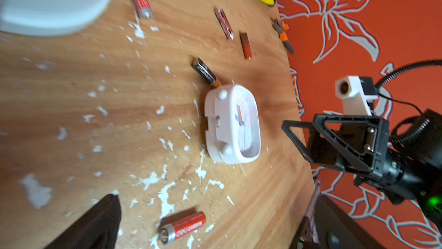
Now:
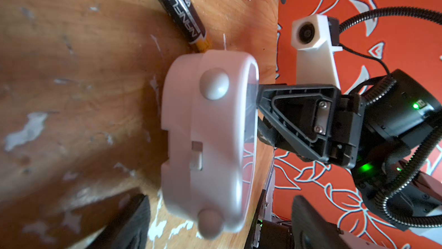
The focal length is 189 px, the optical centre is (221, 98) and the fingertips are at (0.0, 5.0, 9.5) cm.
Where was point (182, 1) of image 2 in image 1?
[203, 67]
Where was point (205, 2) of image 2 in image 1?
[217, 66]
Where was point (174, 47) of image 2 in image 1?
[204, 87]
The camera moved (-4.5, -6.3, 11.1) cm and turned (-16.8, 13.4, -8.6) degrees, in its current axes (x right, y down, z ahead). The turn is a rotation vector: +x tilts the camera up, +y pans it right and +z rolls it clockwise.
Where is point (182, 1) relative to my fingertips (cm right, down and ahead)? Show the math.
In image 1: (203, 67)
Lens distortion: small
Without the rotation = (203, 67) rotated by (16.8, -13.4, 8.6) degrees = (162, -5)
Disparity in x = 162 - 182 = -20 px
Pixels from centre = 162 - 221 = -59 px
Depth = (focal length × move right - pixels from centre × move ahead) / disparity = (189 × (-4.5) - (-59) × 11.1) / (-20) = (-850.5 - (-654.9)) / (-20) = -195.6 / (-20) = 9.8 cm
Right of the camera ≈ -2.0 cm
Down from the camera ≈ -4.7 cm
From the fingertips = (right, down, depth) - fingertips = (-2.0, -4.7, 9.8) - (0.0, 5.0, 9.5) = (-2.0, -9.7, 0.3) cm
Between the fingers? no
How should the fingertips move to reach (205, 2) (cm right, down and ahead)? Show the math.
In image 1: (217, 66)
Lens distortion: small
Without the rotation = (217, 66) rotated by (16.8, -13.4, 8.6) degrees = (179, -2)
Disparity in x = 179 - 205 = -26 px
Pixels from centre = 179 - 221 = -42 px
Depth = (focal length × move right - pixels from centre × move ahead) / disparity = (189 × (-4.5) - (-42) × 11.1) / (-26) = (-850.5 - (-466.2)) / (-26) = -384.3 / (-26) = 14.8 cm
Right of the camera ≈ -1.3 cm
Down from the camera ≈ -7.0 cm
From the fingertips = (right, down, depth) - fingertips = (-1.3, -7.0, 14.8) - (0.0, 5.0, 9.5) = (-1.3, -12.0, 5.3) cm
Between the fingers? no
